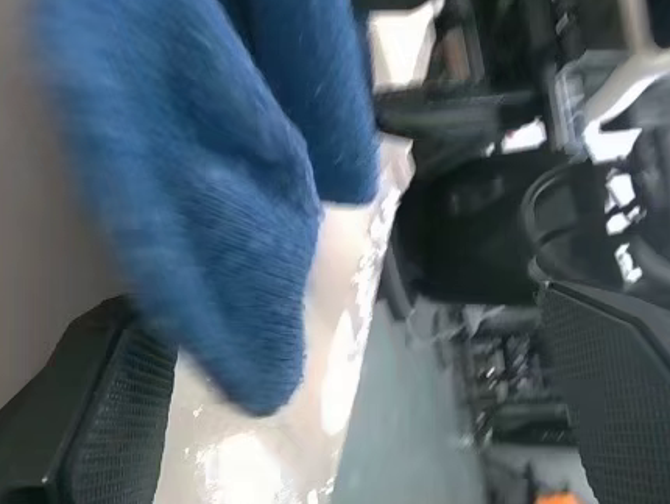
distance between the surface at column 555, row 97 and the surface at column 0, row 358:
17.3 cm.
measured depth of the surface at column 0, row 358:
7.5 cm.
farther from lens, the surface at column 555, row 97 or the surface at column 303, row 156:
The surface at column 555, row 97.
